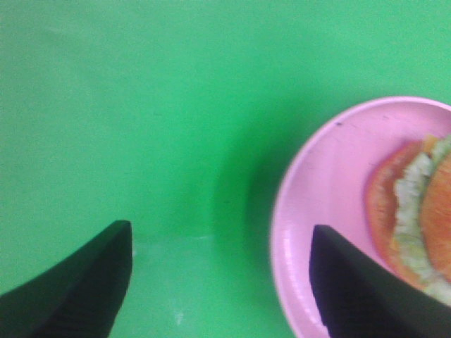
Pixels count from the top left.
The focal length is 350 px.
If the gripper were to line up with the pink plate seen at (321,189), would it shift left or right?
right
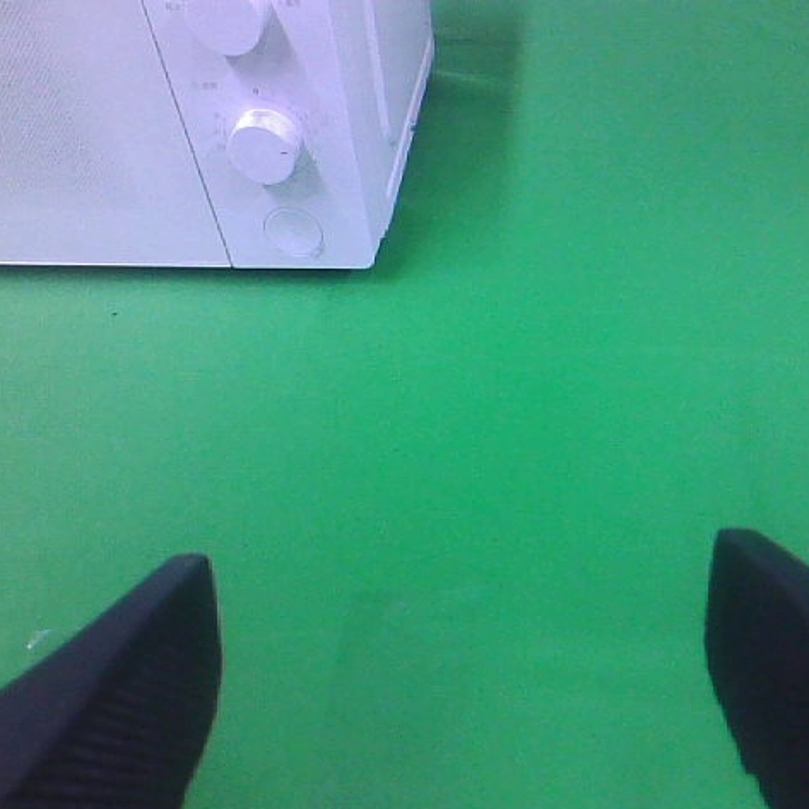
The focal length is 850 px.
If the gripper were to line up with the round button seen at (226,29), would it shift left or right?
left
